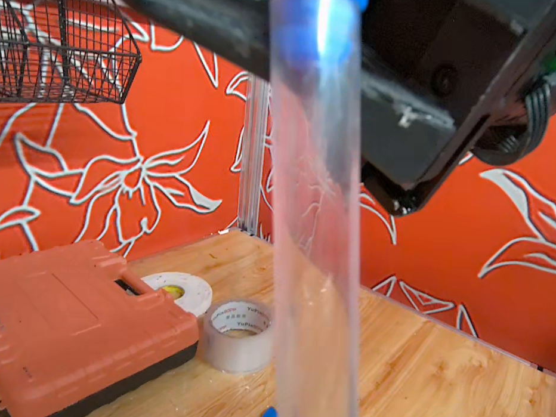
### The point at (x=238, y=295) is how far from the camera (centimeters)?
Looks like 66 centimeters.

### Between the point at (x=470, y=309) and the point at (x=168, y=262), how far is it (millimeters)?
It comes to 549 millimeters.

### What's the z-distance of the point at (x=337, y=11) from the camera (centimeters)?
Depth: 7 centimeters.

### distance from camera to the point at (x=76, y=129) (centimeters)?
Around 63 centimeters.

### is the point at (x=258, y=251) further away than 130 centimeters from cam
No.

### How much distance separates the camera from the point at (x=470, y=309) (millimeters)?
The depth is 682 millimeters.

